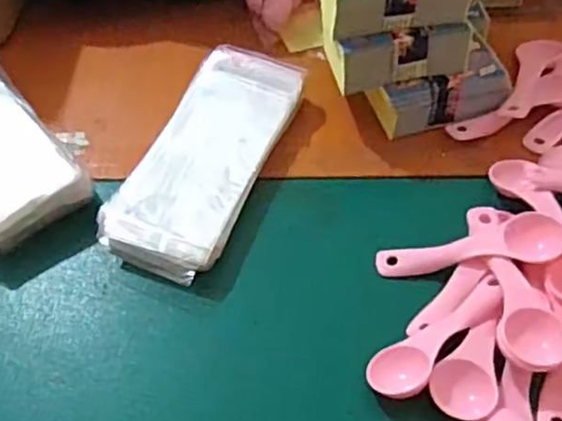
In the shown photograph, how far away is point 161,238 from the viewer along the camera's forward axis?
17.47 inches

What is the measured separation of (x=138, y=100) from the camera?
552 millimetres

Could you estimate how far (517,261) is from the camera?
1.450 feet

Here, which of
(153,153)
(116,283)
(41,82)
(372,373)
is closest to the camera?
(372,373)

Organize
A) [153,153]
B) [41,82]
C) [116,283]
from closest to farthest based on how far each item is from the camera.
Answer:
[116,283] < [153,153] < [41,82]

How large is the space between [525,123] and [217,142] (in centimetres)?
22.7

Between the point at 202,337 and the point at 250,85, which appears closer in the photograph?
the point at 202,337

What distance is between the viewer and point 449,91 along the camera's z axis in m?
0.52

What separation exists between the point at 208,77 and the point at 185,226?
138 millimetres

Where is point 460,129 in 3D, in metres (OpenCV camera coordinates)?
(0.132, -0.061, 0.525)

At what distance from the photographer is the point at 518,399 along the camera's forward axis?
40.7 centimetres

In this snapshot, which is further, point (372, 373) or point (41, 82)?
point (41, 82)

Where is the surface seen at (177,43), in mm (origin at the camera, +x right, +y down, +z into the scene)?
(-94, -149, 593)

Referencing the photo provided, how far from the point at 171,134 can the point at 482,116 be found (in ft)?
0.76

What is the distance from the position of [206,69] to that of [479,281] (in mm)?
256

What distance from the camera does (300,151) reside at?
0.52 m

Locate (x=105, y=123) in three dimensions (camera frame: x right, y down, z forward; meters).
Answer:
(-0.144, -0.071, 0.537)

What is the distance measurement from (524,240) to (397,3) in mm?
177

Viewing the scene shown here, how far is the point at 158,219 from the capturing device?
453 mm

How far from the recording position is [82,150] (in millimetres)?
512

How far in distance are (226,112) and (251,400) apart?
8.21 inches

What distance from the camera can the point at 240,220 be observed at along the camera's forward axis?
47.4 centimetres

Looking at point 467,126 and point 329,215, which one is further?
point 467,126
